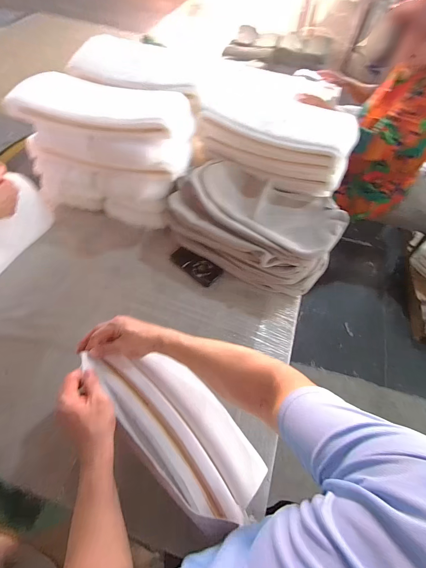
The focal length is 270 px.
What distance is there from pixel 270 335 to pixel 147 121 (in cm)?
66.2

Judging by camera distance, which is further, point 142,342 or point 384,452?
point 142,342

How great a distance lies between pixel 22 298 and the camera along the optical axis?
2.504 feet

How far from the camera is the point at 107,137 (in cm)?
72.3

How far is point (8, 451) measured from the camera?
620mm

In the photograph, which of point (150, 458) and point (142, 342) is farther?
point (142, 342)

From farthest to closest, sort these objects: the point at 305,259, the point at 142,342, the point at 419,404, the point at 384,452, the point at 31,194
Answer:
the point at 419,404
the point at 31,194
the point at 305,259
the point at 142,342
the point at 384,452

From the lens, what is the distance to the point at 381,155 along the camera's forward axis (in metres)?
1.105

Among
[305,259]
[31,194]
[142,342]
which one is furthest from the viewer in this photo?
[31,194]

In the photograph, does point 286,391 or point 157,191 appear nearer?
point 286,391

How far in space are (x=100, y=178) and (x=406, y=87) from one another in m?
1.217

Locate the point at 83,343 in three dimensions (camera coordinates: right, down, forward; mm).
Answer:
(-241, 111, 505)

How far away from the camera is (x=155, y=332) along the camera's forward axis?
1.607ft

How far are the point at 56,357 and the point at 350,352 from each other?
1449 mm

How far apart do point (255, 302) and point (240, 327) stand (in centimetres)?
9.1

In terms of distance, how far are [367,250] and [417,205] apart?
0.378 m

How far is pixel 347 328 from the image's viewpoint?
156.8 cm

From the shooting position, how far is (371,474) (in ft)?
0.732

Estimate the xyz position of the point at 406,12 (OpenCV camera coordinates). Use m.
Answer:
(0.747, -1.050, 1.044)

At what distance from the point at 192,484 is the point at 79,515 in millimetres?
161

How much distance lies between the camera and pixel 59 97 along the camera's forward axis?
28.53 inches

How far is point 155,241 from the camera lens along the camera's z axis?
3.031 feet

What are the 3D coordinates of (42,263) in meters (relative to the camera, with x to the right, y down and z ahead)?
(-0.541, -0.066, 0.857)
